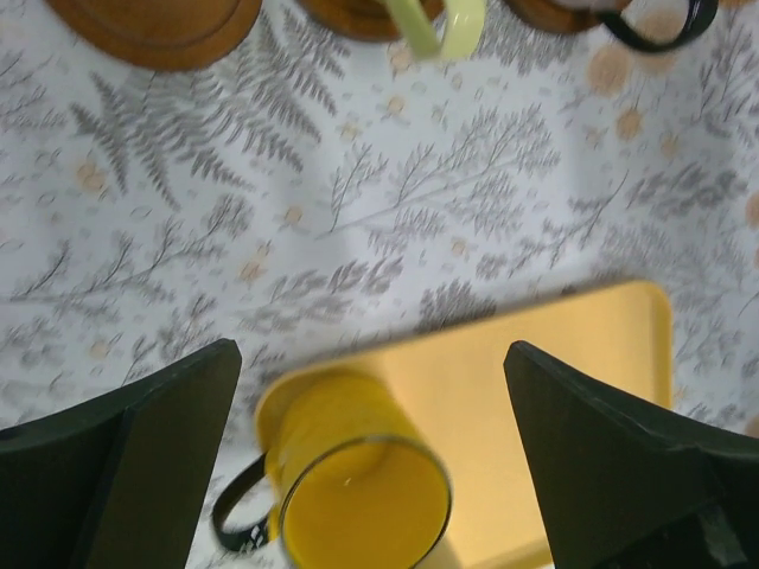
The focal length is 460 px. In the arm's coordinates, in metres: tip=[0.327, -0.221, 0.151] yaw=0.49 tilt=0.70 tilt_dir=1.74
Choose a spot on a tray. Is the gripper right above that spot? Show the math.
Tray: at (612, 332)
Going straight down, the gripper lands at: (314, 273)
Gap right in the image ~ 0.221 m
Gap up in the image ~ -0.052 m
Image right, in the arm's axes = (cos(yaw), sin(yaw)) = (cos(0.49), sin(0.49)) = (0.882, 0.471)
Image up, in the arm's axes = (-sin(yaw), cos(yaw)) = (-0.471, 0.882)
Move = gap right * image right + gap up * image up = 0.221 * (0.882, 0.471) + (-0.052) * (-0.471, 0.882) = (0.219, 0.058) m
New position = tip + move = (0.327, -0.221) + (0.219, 0.058) = (0.546, -0.163) m
Length of the move = sqrt(0.219**2 + 0.058**2) = 0.227 m
Lined up (within 0.02 m)? 0.227 >= 0.02, so no
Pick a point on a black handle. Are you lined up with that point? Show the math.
Black handle: at (638, 42)
Going straight down, the gripper lands at: (314, 273)
Gap right in the image ~ 0.168 m
Gap up in the image ~ 0.129 m
Image right, in the arm's axes = (cos(yaw), sin(yaw)) = (cos(0.49), sin(0.49)) = (0.882, 0.471)
Image up, in the arm's axes = (-sin(yaw), cos(yaw)) = (-0.471, 0.882)
Move = gap right * image right + gap up * image up = 0.168 * (0.882, 0.471) + 0.129 * (-0.471, 0.882) = (0.087, 0.193) m
New position = tip + move = (0.327, -0.221) + (0.087, 0.193) = (0.414, -0.028) m
Length of the move = sqrt(0.087**2 + 0.193**2) = 0.212 m
Lined up (within 0.02 m)? 0.212 >= 0.02, so no
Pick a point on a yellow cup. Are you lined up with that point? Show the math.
Yellow cup: at (362, 488)
Going straight down, the gripper lands at: (314, 273)
Gap right in the image ~ 0.026 m
Gap up in the image ~ -0.141 m
Image right, in the arm's axes = (cos(yaw), sin(yaw)) = (cos(0.49), sin(0.49)) = (0.882, 0.471)
Image up, in the arm's axes = (-sin(yaw), cos(yaw)) = (-0.471, 0.882)
Move = gap right * image right + gap up * image up = 0.026 * (0.882, 0.471) + (-0.141) * (-0.471, 0.882) = (0.089, -0.112) m
New position = tip + move = (0.327, -0.221) + (0.089, -0.112) = (0.416, -0.333) m
Length of the move = sqrt(0.089**2 + (-0.112)**2) = 0.143 m
Lined up (within 0.02 m)? 0.143 >= 0.02, so no
